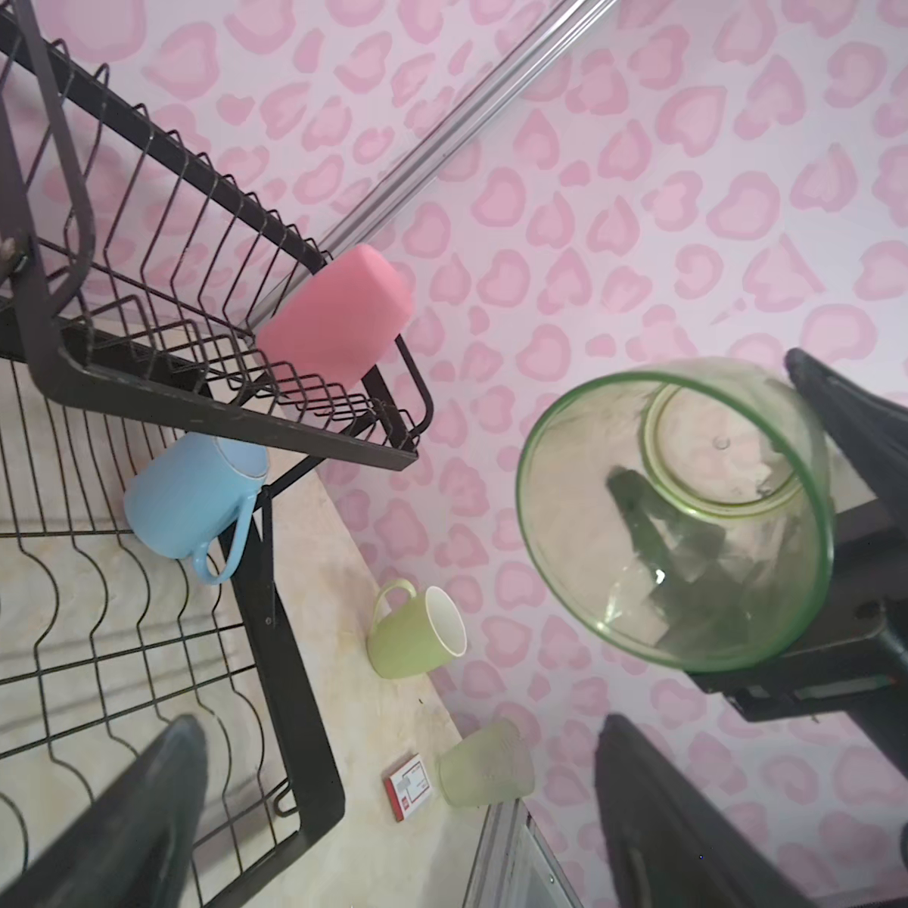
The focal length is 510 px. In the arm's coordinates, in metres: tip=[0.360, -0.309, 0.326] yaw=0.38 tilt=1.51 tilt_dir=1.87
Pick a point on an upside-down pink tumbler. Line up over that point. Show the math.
Upside-down pink tumbler: at (338, 315)
Spot straight below the gripper: left of the image
Error right in the image ≈ -0.011 m (measured parallel to the ground, though from here the point appears right of the landing spot)
Error up in the image ≈ 0.288 m
Image right, in the arm's axes = (cos(yaw), sin(yaw)) = (cos(0.38), sin(0.38)) = (0.929, 0.371)
Image up, in the arm's axes = (-sin(yaw), cos(yaw)) = (-0.371, 0.929)
Move = error right × image right + error up × image up = -0.011 × (0.929, 0.371) + 0.288 × (-0.371, 0.929) = (-0.117, 0.263) m
New position = tip + move = (0.360, -0.309) + (-0.117, 0.263) = (0.243, -0.046) m
Distance to move = √((-0.117)² + 0.263²) = 0.288 m
Already lined up (within 0.02 m)? 0.288 ≥ 0.02, so no
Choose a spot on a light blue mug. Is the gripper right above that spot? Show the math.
Light blue mug: at (185, 511)
Spot straight below the gripper: left of the image
Error right in the image ≈ 0.014 m
Error up in the image ≈ 0.265 m
Image right, in the arm's axes = (cos(yaw), sin(yaw)) = (cos(0.38), sin(0.38)) = (0.929, 0.371)
Image up, in the arm's axes = (-sin(yaw), cos(yaw)) = (-0.371, 0.929)
Move = error right × image right + error up × image up = 0.014 × (0.929, 0.371) + 0.265 × (-0.371, 0.929) = (-0.085, 0.251) m
New position = tip + move = (0.360, -0.309) + (-0.085, 0.251) = (0.275, -0.058) m
Distance to move = √((-0.085)² + 0.251²) = 0.265 m
Lined up (within 0.02 m)? 0.265 ≥ 0.02, so no
